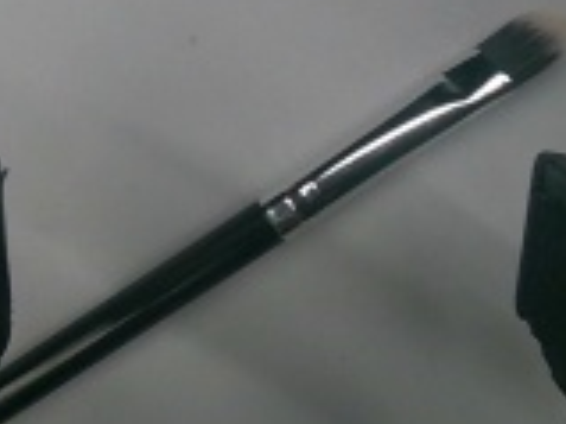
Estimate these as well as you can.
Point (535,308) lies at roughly 4.2 inches from the camera.
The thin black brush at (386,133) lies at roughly 4.6 inches from the camera.
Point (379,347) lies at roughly 4.8 inches from the camera.
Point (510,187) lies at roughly 4.7 inches from the camera.
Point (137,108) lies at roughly 4.6 inches from the camera.
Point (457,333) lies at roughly 4.8 inches from the camera.
